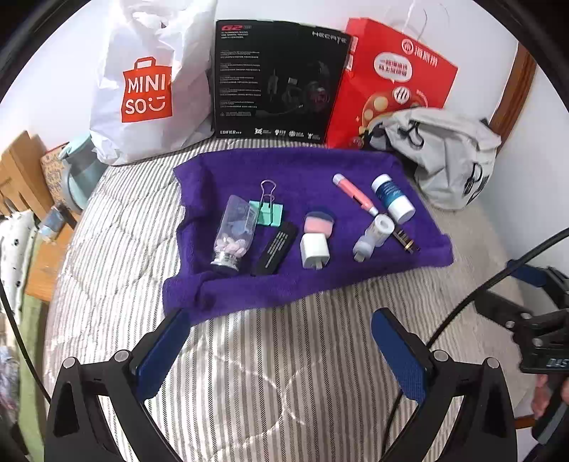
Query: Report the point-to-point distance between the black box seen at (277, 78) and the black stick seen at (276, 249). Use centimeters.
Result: I get 27.9 cm.
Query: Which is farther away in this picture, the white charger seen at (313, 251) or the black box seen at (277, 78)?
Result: The black box is further away.
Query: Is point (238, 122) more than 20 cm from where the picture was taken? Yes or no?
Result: yes
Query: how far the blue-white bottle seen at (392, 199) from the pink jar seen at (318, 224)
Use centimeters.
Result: Estimated: 13.1 cm.
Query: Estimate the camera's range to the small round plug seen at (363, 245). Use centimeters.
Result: It's 24.5 cm away.
